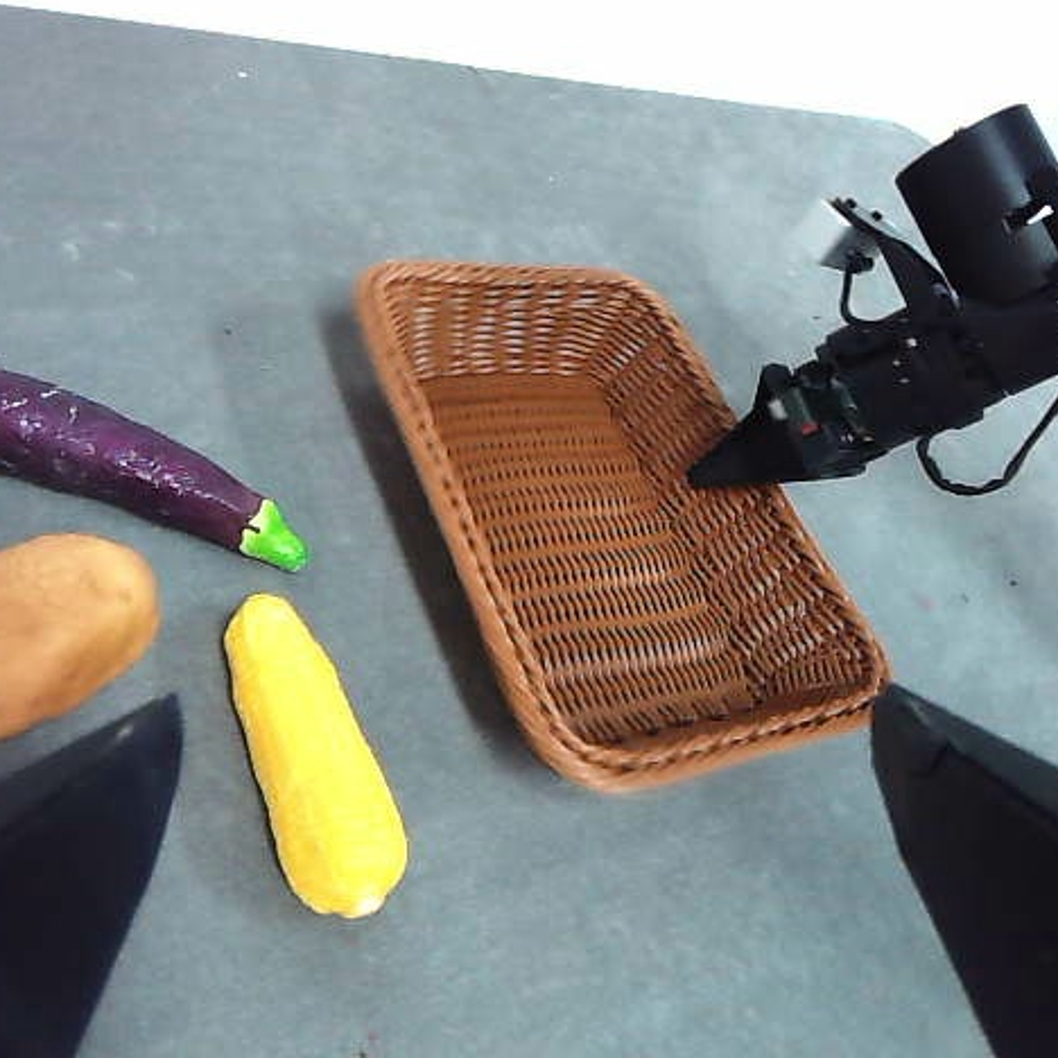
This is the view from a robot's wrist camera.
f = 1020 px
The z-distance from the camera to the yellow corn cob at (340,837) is 36 cm.
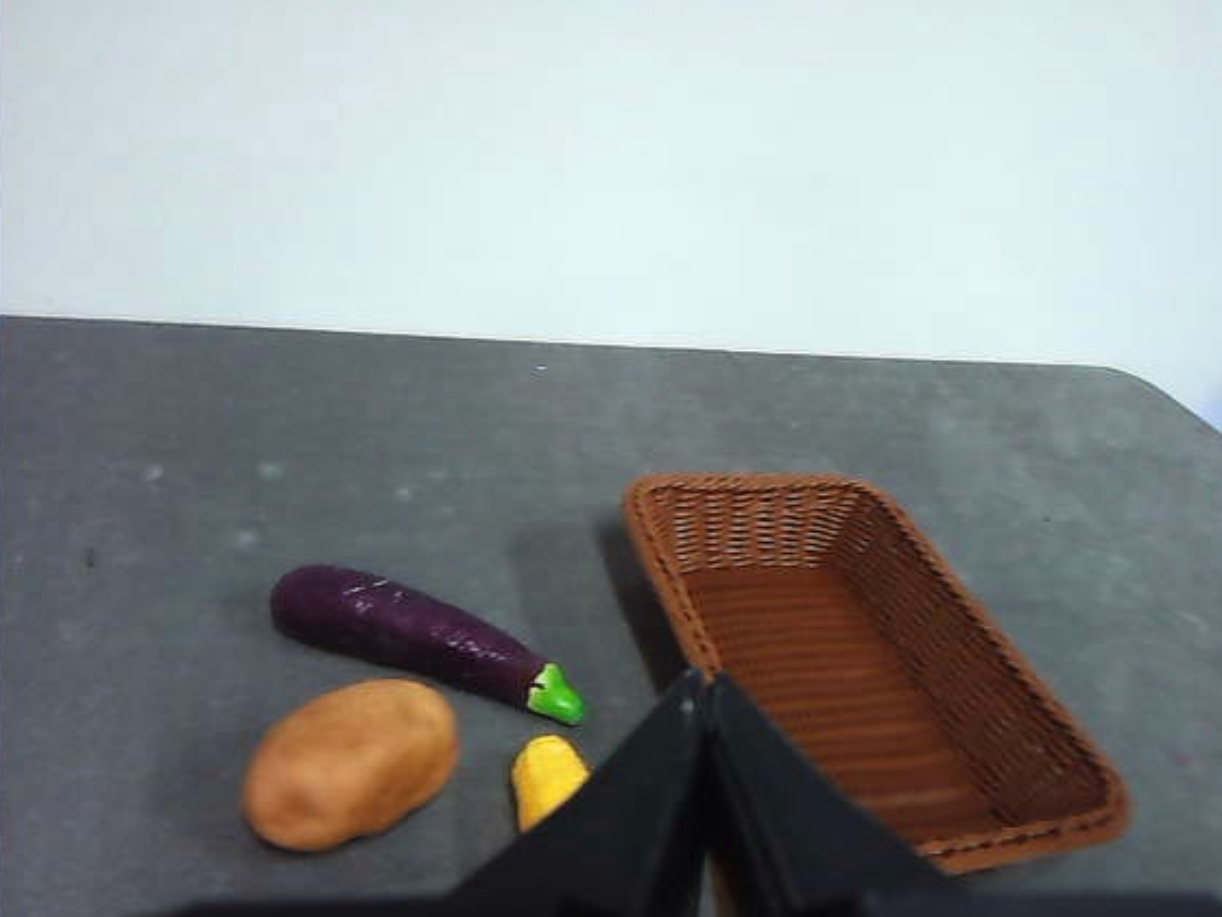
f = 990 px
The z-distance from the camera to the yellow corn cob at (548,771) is 45 cm.
